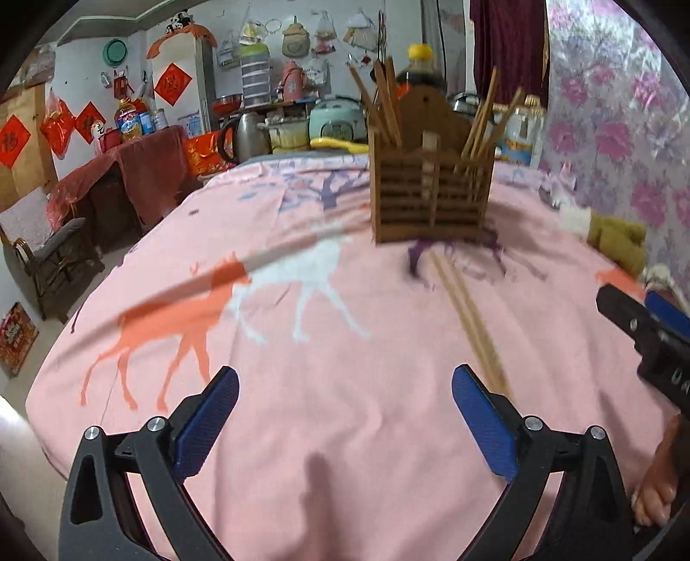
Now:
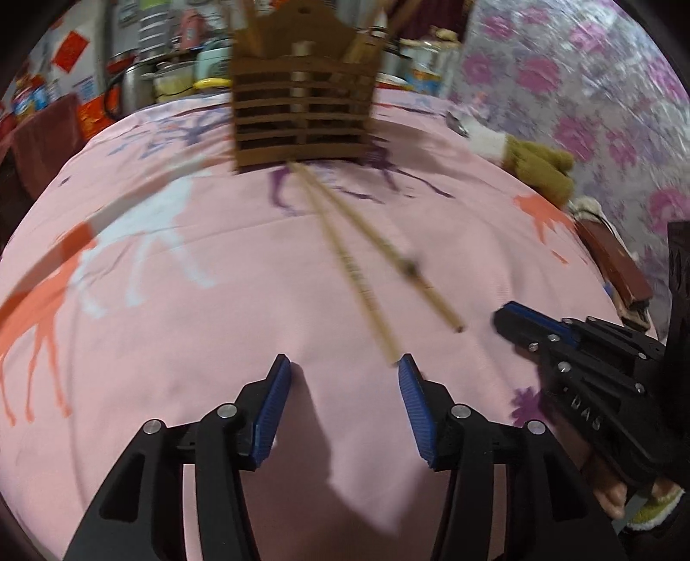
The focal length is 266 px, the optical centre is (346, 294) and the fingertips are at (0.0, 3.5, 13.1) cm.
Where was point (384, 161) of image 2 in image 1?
[494, 243]
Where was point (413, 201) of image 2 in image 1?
[517, 281]
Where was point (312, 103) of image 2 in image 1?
[439, 191]
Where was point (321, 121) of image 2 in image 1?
[446, 206]
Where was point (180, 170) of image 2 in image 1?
[324, 232]
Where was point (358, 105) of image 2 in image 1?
[475, 194]
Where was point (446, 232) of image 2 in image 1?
[542, 309]
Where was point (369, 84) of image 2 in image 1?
[483, 175]
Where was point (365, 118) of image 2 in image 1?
[480, 205]
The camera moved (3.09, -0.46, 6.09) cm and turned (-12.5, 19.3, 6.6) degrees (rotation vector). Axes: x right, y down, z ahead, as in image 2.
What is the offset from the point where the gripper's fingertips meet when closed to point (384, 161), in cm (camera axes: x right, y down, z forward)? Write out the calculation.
In image 1: (494, 243)
Lens distortion: too large to triangulate
Depth by eye ~ 27.7 cm
Right of the camera ~ 4.4 cm
Down from the camera ~ -15.3 cm
Offset = (right, down, depth) - fingertips = (4.4, -15.3, 27.7) - (0.0, 3.5, 13.1) = (4.4, -18.8, 14.6) cm
Would closing now pinch that exact spot? no
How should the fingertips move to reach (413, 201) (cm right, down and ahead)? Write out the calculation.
In image 1: (517, 281)
Lens distortion: too large to triangulate
Depth by eye ~ 23.1 cm
Right of the camera ~ 6.2 cm
Down from the camera ~ -8.6 cm
Offset = (right, down, depth) - fingertips = (6.2, -8.6, 23.1) - (0.0, 3.5, 13.1) = (6.2, -12.1, 10.0) cm
Would closing now pinch that exact spot? no
